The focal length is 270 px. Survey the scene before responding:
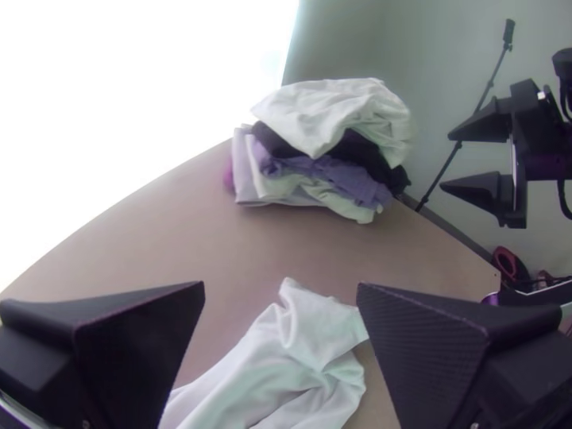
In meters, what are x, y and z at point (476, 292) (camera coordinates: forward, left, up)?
(0.462, -0.405, -0.163)

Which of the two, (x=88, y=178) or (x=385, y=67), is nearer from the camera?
(x=88, y=178)

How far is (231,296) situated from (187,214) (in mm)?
178

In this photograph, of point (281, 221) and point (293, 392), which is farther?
point (281, 221)

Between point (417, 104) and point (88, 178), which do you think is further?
point (417, 104)

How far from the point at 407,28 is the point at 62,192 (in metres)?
1.828

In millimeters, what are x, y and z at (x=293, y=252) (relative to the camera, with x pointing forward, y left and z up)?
(459, -13, -63)

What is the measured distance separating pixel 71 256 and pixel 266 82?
794 mm

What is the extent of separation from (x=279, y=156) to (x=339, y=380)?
1.156 feet

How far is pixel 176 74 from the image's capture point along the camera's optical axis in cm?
58.3

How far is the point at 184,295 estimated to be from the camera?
0.087m

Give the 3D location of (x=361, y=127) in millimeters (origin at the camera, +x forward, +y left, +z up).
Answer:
(463, -135, 156)

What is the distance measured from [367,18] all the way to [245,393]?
171.9 cm

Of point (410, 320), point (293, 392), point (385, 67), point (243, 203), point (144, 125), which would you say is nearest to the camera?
point (410, 320)

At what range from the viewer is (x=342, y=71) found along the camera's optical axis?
1.365 metres

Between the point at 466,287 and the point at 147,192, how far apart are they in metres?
0.678

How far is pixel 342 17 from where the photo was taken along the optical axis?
1061 millimetres

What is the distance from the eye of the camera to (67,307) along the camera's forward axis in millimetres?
48

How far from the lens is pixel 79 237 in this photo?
1.263 ft

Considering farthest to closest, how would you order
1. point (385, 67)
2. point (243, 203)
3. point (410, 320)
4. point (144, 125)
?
1. point (385, 67)
2. point (144, 125)
3. point (243, 203)
4. point (410, 320)

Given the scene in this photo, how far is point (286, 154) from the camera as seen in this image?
44.5 cm

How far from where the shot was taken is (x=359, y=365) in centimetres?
30.8

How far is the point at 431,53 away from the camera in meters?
1.262
